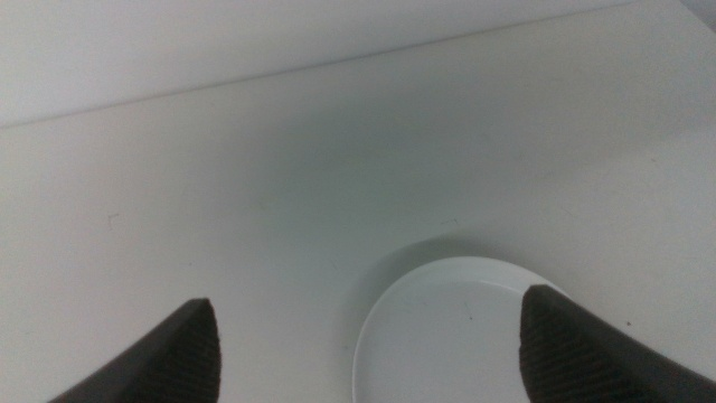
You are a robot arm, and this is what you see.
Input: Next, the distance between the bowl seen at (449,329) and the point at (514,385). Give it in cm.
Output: 5.8 cm.
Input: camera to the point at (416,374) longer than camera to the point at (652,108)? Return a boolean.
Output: False
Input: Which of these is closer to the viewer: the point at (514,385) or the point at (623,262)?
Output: The point at (514,385).
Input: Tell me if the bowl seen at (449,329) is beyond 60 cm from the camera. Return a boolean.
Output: False
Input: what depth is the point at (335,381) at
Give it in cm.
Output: 35.4 cm.
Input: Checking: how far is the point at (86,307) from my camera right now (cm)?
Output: 36.3 cm.
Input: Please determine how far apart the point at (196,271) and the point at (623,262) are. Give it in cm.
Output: 35.6 cm.
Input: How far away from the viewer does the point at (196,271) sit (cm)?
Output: 39.2 cm.
